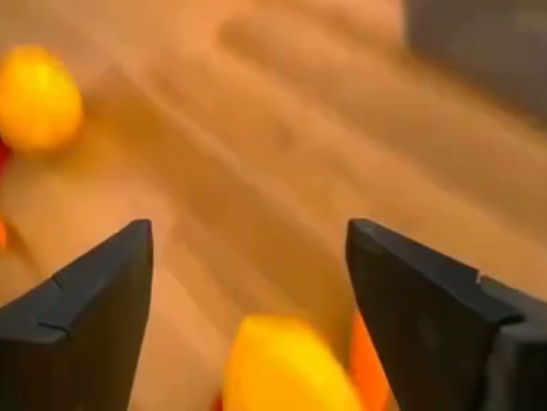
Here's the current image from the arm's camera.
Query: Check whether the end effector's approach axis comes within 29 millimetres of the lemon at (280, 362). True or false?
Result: False.
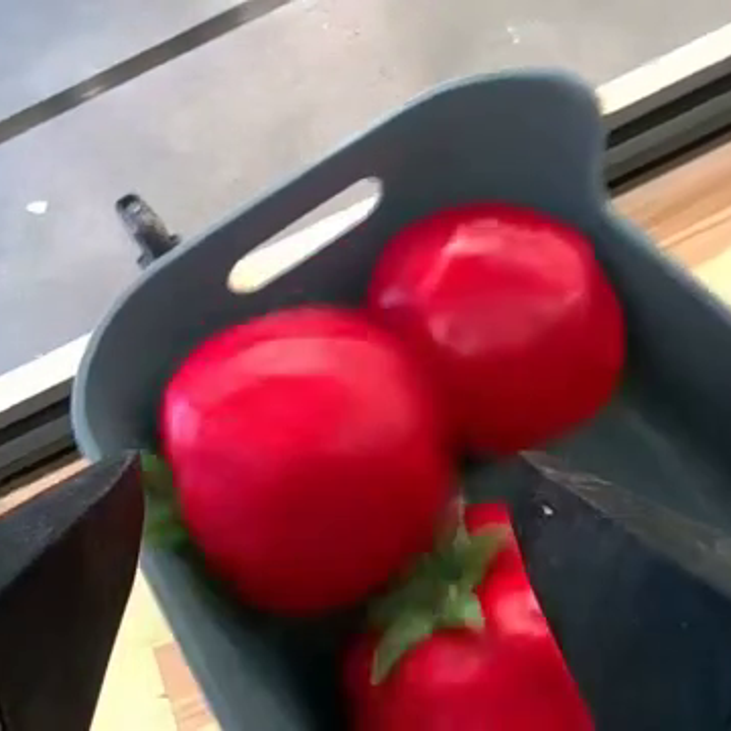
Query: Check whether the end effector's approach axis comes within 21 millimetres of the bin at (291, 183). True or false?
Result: False.
